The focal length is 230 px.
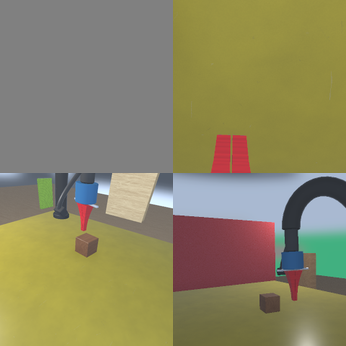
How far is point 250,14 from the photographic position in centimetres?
12.7

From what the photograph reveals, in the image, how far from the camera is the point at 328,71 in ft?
0.513

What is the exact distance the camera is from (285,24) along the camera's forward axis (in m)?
0.133

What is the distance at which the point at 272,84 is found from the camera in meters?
0.158

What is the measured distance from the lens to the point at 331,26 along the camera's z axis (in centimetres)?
13.7

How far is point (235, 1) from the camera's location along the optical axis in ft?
0.398

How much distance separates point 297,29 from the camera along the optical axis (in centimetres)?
13.6
